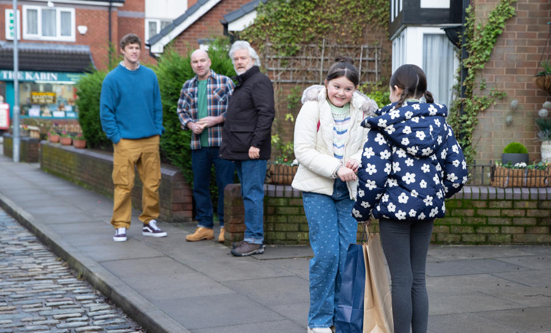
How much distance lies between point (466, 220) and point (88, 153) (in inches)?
321

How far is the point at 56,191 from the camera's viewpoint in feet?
41.0

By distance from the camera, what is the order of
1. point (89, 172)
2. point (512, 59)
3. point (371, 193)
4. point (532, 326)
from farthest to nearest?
point (89, 172), point (512, 59), point (532, 326), point (371, 193)

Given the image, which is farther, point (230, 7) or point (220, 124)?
point (230, 7)

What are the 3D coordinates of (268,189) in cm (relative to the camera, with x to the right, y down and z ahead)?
(-8, 26, 722)

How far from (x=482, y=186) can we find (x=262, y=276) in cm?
302

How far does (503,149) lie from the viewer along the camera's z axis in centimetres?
1087

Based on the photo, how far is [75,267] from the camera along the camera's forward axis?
662 cm

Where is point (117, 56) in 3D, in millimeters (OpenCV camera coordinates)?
(-3488, -2431, 14672)

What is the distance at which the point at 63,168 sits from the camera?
584 inches

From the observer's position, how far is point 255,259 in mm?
6562

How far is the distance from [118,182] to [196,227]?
3.83 feet

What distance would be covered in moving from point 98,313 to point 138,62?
137 inches

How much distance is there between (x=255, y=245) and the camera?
672 cm

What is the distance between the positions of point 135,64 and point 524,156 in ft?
18.9

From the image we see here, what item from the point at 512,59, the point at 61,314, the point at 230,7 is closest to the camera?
the point at 61,314

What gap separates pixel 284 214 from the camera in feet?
23.7

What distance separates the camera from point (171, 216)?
877cm

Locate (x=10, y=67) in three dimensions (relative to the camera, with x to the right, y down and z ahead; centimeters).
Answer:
(-1314, -493, 3300)

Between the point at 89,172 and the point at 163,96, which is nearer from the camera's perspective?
the point at 163,96

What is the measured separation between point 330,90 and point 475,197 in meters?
3.66

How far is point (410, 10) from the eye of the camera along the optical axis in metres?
11.8

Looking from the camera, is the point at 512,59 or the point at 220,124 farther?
the point at 512,59
